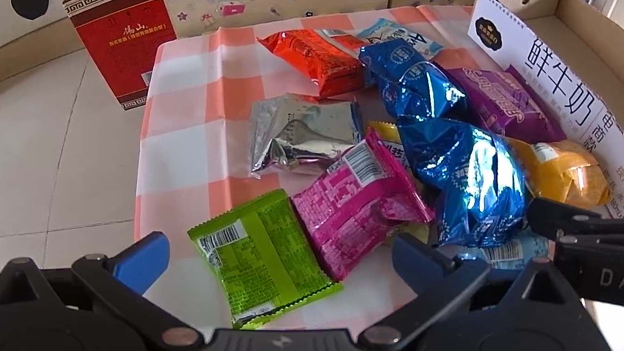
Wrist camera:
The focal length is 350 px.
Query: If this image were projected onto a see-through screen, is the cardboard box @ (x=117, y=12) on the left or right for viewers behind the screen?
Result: Right
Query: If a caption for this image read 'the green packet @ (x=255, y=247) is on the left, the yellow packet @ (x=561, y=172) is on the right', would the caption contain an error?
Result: No
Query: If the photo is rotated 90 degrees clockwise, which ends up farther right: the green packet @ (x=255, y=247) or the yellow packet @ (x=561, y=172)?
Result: The yellow packet
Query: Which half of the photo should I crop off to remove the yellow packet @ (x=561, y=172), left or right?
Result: Right
